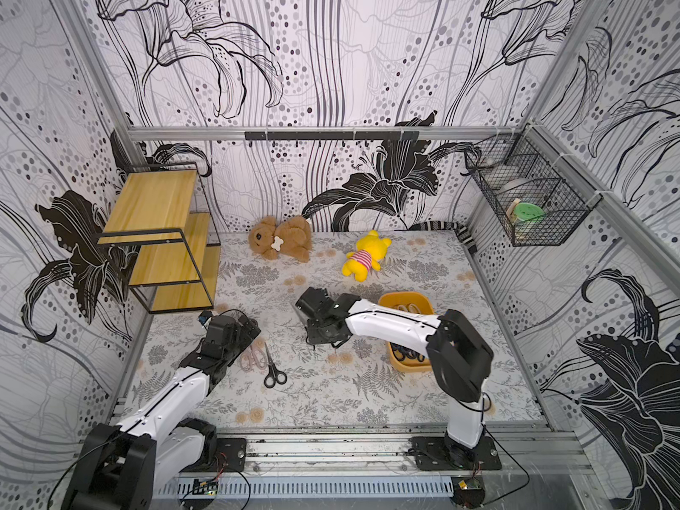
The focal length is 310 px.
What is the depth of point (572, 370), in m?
0.787
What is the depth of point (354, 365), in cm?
89.6
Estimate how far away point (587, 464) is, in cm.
74.0
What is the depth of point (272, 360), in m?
0.907
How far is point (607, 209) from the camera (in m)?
0.666
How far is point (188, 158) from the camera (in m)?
1.020
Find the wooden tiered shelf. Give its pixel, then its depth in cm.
(165, 212), 80.8 cm
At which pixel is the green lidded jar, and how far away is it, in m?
(525, 211), 0.812 m
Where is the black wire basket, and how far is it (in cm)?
(539, 199), 82.8 cm
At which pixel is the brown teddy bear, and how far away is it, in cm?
(292, 239), 108.0 cm
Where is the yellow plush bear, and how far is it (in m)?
(371, 250), 1.093 m
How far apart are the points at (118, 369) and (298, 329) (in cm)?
56.0
